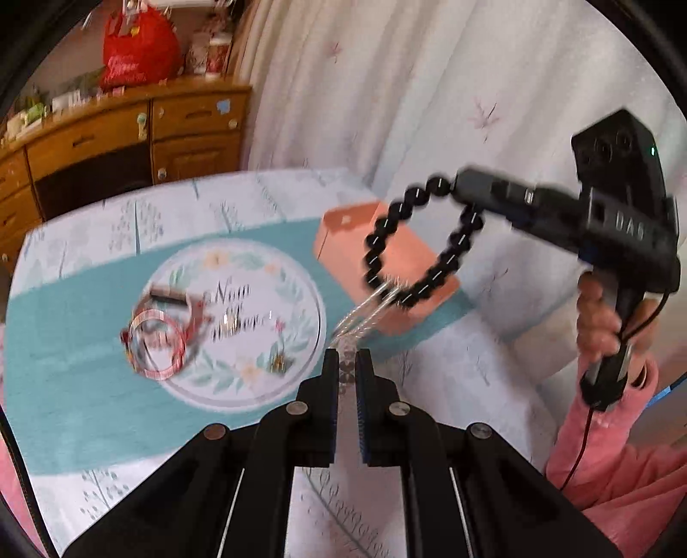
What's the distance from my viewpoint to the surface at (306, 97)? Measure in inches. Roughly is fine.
20 in

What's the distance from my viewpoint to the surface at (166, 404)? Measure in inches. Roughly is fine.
7 in

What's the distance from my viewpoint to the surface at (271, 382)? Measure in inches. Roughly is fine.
9 in

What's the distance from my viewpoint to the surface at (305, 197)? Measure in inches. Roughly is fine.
17 in

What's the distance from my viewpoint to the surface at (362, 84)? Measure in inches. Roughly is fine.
17 in

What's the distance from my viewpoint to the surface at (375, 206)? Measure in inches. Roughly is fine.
16 in

